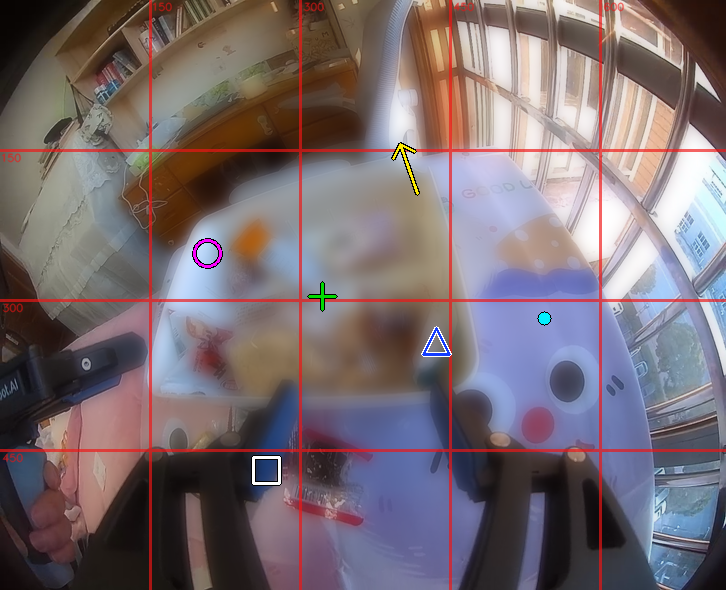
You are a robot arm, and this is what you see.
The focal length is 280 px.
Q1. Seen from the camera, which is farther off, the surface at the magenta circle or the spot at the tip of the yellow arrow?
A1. spot at the tip of the yellow arrow

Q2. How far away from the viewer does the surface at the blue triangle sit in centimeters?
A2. 19.1

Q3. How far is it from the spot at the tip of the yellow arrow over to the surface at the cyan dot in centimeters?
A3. 46.9

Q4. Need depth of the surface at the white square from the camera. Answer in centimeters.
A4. 7.2

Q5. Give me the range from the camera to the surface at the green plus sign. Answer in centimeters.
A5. 30.7

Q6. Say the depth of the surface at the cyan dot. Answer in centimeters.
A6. 23.2

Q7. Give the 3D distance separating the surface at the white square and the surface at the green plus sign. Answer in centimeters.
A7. 24.5

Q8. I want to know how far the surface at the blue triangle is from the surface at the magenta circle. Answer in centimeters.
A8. 32.4

